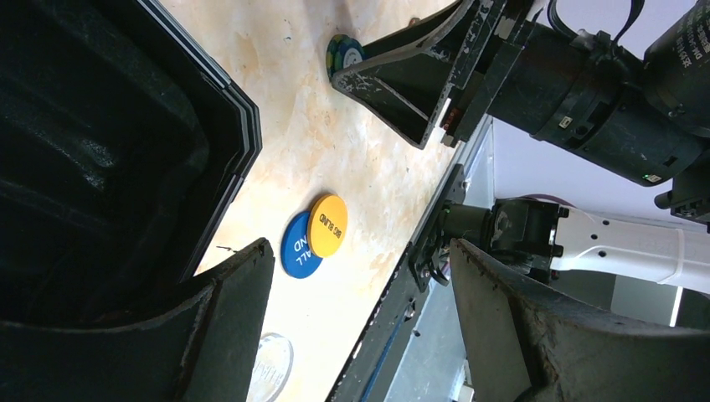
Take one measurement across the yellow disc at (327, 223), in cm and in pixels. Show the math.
Physical size ~ 4.6 cm
Edges: (321, 256), (333, 195)
Size in the image = sqrt((333 - 321)**2 + (256 - 195)**2) = 62 px
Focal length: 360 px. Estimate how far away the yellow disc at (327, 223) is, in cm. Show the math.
Distance from the camera = focal length * physical size / size in the image = 360 * 4.6 / 62 = 26.7 cm
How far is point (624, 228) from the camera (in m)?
0.383
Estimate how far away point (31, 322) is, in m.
0.114
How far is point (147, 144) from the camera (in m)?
0.136
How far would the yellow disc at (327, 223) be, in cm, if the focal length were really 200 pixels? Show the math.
Distance from the camera = focal length * physical size / size in the image = 200 * 4.6 / 62 = 14.8 cm
